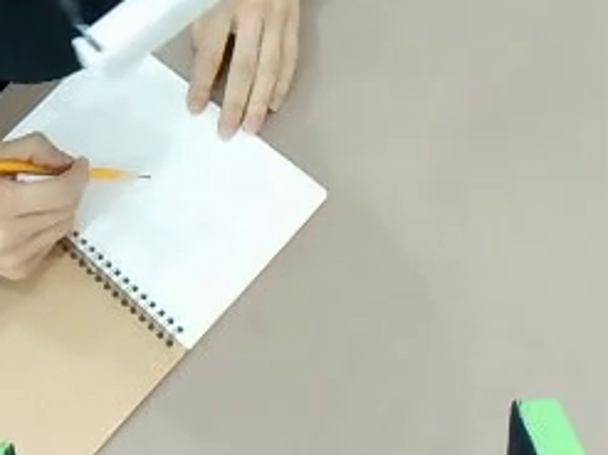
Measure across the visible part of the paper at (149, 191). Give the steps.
Real size ≈ 12.0 cm
Endpoints: (94, 248), (216, 125)
Size in pixels = √((216 - 94)² + (248 - 125)²) = 173 px
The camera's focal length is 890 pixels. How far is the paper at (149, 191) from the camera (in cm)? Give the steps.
Distance from the camera = focal length · real size / size in pixels = 890 · 12.0 / 173 = 61.7 cm
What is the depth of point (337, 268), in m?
0.573
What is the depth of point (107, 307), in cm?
58.8
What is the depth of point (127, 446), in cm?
55.4
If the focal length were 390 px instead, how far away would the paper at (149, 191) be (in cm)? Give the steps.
Distance from the camera = focal length · real size / size in pixels = 390 · 12.0 / 173 = 27.1 cm
